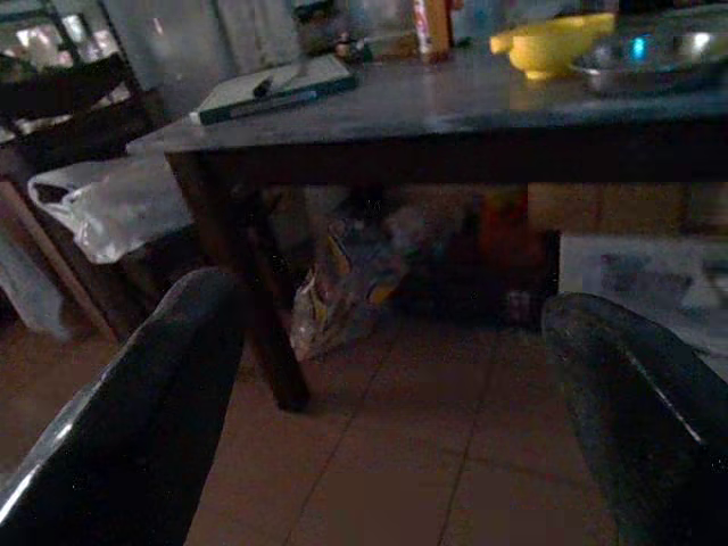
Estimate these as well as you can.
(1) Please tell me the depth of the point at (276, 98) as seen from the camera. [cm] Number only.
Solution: 75.3
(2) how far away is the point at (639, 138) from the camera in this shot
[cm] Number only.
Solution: 46.6
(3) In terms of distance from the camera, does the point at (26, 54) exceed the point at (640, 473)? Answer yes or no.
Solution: yes
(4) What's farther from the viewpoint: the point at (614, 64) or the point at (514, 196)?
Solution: point at (514, 196)
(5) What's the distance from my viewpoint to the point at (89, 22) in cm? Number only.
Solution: 133.8
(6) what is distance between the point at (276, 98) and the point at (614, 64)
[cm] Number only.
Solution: 48.7
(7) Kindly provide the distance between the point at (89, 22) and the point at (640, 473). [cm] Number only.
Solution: 169.7
